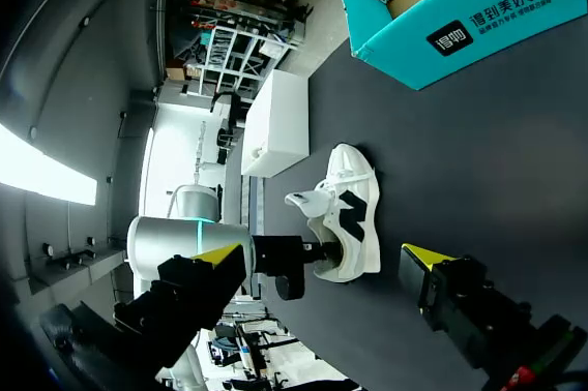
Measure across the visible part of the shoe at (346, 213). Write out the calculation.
Physical size: about 14.5 cm
Edge pixels: (310, 228), (378, 200)
Apparent size = sqrt((378 - 310)^2 + (228 - 200)^2) = 74 px
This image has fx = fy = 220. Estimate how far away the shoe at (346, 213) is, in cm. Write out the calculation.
Distance from the camera = focal length * physical size / apparent size = 220 * 14.5 / 74 = 43.1 cm
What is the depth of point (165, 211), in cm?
376.1
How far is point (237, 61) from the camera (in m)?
3.97
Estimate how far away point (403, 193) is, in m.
0.37
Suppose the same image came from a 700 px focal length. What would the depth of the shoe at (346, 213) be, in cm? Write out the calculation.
Distance from the camera = focal length * physical size / apparent size = 700 * 14.5 / 74 = 137.2 cm
